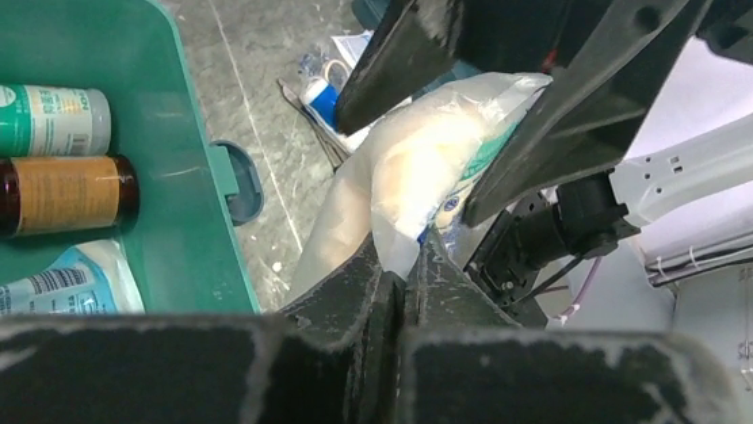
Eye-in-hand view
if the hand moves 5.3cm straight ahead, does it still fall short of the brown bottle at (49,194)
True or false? True
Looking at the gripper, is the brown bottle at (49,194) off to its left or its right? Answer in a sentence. Relative to the gripper, the brown bottle at (49,194) is on the left.
